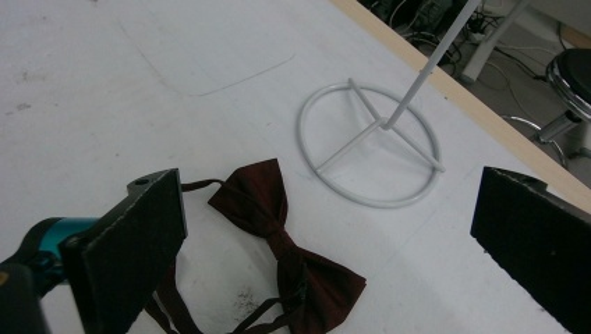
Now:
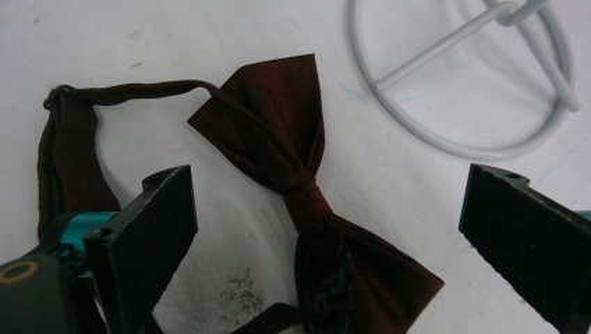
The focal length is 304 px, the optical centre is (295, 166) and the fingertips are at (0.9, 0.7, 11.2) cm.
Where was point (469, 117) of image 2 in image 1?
[379, 183]
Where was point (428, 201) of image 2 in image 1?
[359, 236]
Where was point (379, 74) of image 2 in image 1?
[319, 163]
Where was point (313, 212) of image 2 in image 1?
[284, 245]
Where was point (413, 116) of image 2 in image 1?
[342, 186]
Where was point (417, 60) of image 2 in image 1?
[340, 153]
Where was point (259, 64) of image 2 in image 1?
[247, 166]
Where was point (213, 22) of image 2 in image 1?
[217, 144]
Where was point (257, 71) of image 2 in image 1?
[245, 170]
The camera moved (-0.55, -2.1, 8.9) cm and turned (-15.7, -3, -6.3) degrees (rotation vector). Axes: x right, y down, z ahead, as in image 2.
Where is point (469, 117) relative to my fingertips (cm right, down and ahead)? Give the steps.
In image 1: (379, 183)
Lens distortion: small
With the camera's turn undone = (379, 183) rotated by (15.7, 3, 6.3) degrees = (400, 109)
Shift in x = 400 - 469 = -69 px
Pixels from centre = 400 - 295 = 105 px
Depth = (focal length * move right - pixels from centre * move ahead) / shift = (304 * (-0.55) - 105 * 8.9) / (-69) = (-167.2 - 934.5) / (-69) = -1101.7 / (-69) = 16.0 cm
Right of the camera = (x - centre x) * depth / focal length = (469 - 295) * 16.0 / 304 = 9.2 cm
Down from the camera = (y - centre y) * depth / focal length = (117 - 166) * 16.0 / 304 = -2.6 cm
From the fingertips = (right, down, depth) - fingertips = (9.2, -2.6, 16.0) - (0.9, 0.7, 11.2) = (8.3, -3.3, 4.8) cm
Between the fingers? no
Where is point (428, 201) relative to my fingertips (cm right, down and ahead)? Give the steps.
In image 1: (359, 236)
Lens distortion: small
With the camera's turn undone = (359, 236) rotated by (15.7, 3, 6.3) degrees = (370, 159)
Shift in x = 370 - 428 = -58 px
Pixels from centre = 370 - 295 = 75 px
Depth = (focal length * move right - pixels from centre * move ahead) / shift = (304 * (-0.55) - 75 * 8.9) / (-58) = (-167.2 - 667.5) / (-58) = -834.7 / (-58) = 14.4 cm
Right of the camera = (x - centre x) * depth / focal length = (428 - 295) * 14.4 / 304 = 6.3 cm
Down from the camera = (y - centre y) * depth / focal length = (201 - 166) * 14.4 / 304 = 1.7 cm
From the fingertips = (right, down, depth) - fingertips = (6.3, 1.7, 14.4) - (0.9, 0.7, 11.2) = (5.4, 1.0, 3.2) cm
Between the fingers? no
